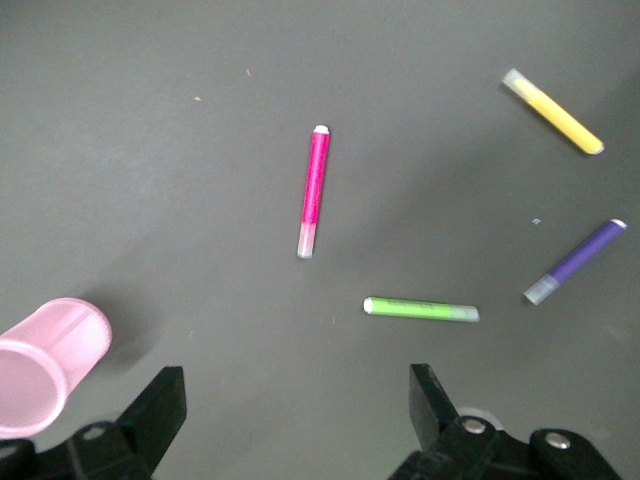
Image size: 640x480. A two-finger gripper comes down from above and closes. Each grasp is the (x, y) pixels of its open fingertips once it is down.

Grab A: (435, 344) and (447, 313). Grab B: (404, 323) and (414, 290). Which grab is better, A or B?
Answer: B

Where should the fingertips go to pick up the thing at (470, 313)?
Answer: [[419, 323], [425, 293]]

